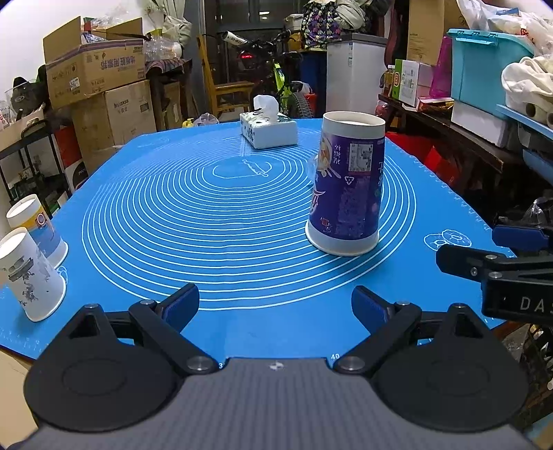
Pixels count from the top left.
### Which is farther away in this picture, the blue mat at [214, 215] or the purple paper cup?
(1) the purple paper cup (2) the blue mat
2

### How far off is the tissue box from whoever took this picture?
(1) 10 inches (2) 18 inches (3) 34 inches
2

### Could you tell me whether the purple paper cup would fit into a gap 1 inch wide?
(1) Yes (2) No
2

